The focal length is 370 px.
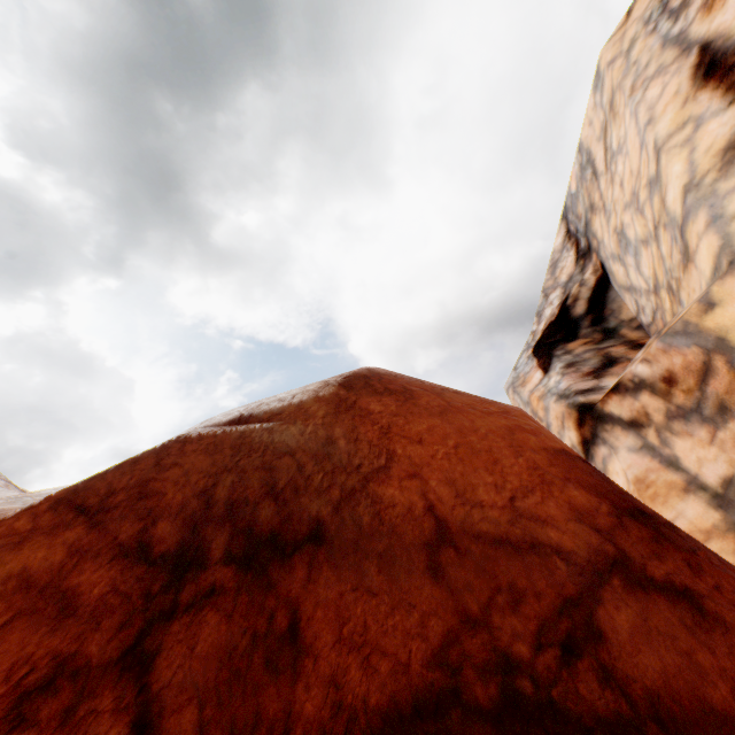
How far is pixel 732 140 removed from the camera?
205 inches

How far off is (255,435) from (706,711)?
2.59 metres

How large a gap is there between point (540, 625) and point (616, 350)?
10341mm

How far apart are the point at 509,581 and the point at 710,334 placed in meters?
5.75

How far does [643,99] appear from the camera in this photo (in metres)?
7.38

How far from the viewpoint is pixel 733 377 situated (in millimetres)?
5105

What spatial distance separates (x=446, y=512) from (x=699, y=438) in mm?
6001

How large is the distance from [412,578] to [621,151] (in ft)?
35.9

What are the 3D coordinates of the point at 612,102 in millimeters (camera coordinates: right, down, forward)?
(6010, -6488, 9008)

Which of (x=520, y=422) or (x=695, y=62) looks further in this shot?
(x=695, y=62)

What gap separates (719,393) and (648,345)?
108 inches

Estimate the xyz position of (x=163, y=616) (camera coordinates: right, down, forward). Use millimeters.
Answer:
(-1131, 1380, 2039)

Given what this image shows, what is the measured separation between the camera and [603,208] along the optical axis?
10.6 metres

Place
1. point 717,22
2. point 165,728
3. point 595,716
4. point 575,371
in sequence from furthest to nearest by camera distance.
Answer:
point 575,371 → point 717,22 → point 165,728 → point 595,716

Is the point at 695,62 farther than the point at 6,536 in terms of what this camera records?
Yes

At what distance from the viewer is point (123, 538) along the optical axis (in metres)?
2.55

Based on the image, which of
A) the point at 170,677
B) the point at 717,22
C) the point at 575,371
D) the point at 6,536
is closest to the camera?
the point at 170,677

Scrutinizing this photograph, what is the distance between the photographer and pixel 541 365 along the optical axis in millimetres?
11625

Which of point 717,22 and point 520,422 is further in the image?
point 717,22

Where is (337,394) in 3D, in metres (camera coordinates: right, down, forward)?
(-0.23, 0.20, 2.77)

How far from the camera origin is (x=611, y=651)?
1487 mm

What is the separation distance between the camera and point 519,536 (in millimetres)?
1898

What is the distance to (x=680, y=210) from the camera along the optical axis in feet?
20.2
